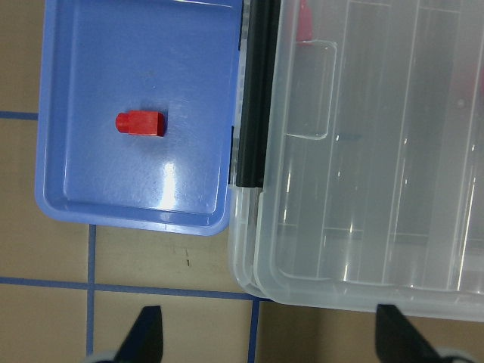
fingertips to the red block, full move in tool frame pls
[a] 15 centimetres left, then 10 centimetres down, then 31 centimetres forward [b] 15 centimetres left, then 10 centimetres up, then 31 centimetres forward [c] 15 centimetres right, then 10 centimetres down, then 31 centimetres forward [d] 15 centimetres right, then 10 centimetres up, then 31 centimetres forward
b

